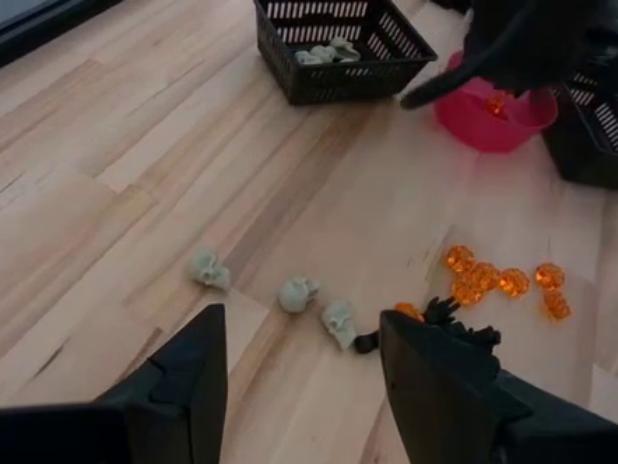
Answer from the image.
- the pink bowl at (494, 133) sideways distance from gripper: right 0.189 meters
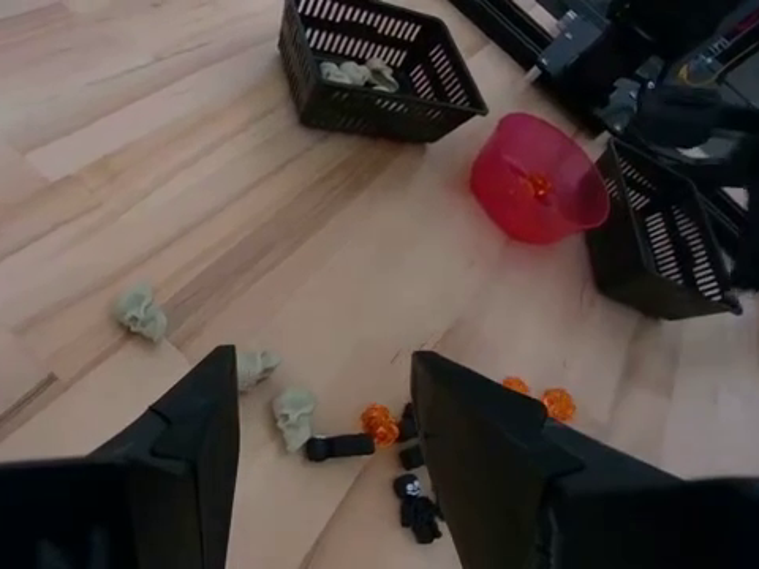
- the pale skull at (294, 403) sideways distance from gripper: left 0.015 meters
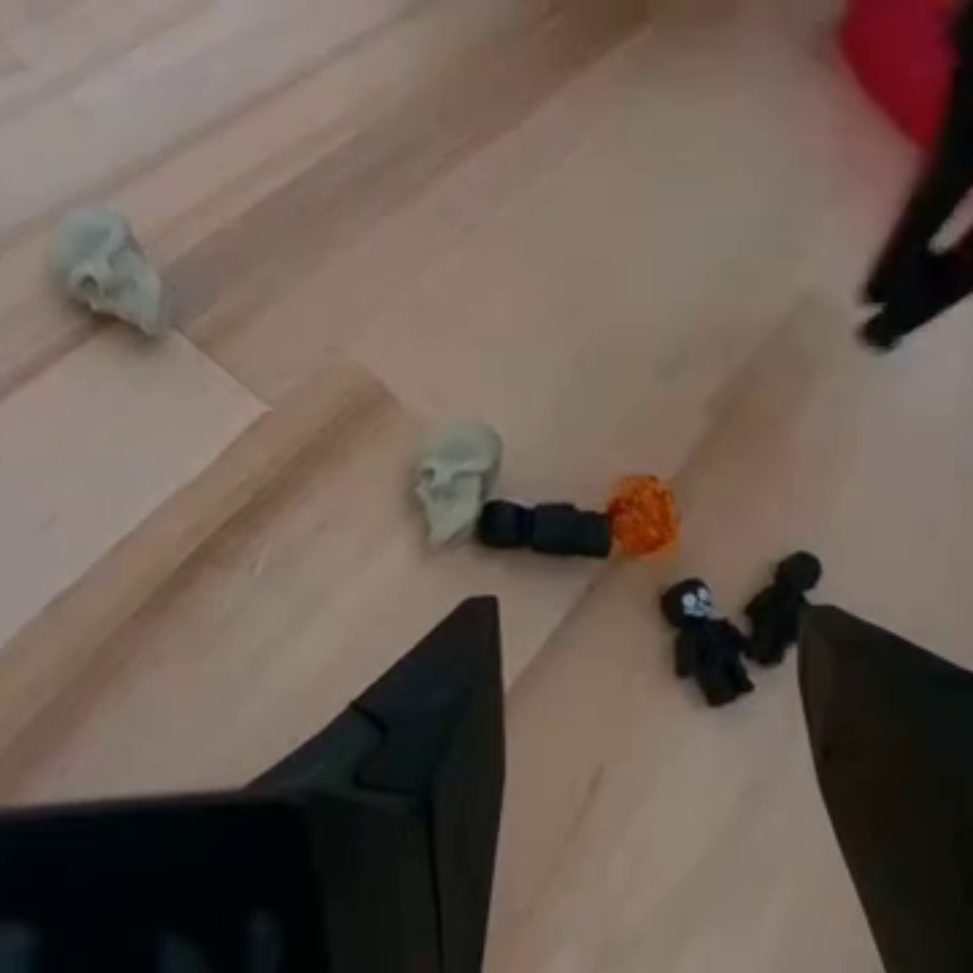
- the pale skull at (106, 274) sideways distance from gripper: left 0.130 meters
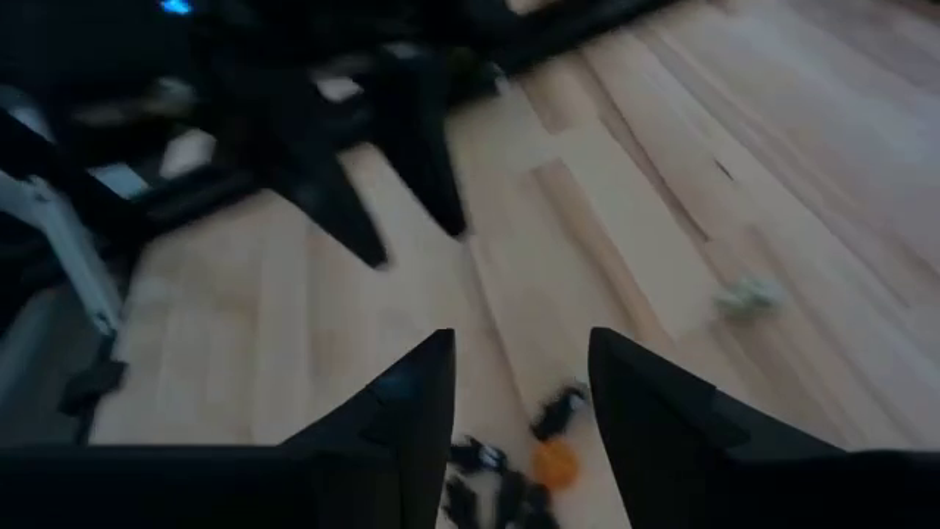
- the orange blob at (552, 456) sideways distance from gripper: right 0.031 meters
